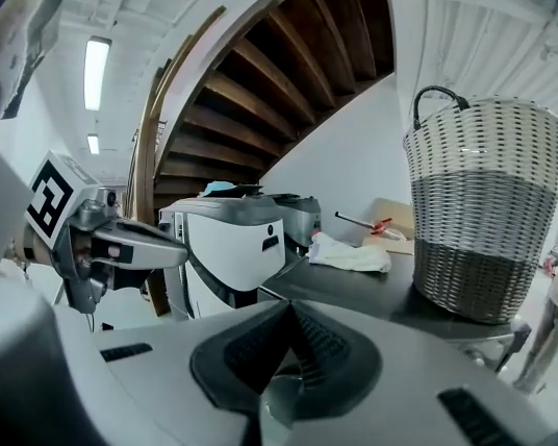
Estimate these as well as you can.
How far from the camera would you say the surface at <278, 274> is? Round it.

45 centimetres

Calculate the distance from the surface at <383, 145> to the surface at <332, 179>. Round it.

64 centimetres

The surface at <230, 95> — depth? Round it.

90 centimetres

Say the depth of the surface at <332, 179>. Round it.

160 centimetres

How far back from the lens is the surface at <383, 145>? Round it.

129 centimetres

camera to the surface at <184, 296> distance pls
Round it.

69 centimetres

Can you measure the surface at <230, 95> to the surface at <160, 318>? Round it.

196 centimetres

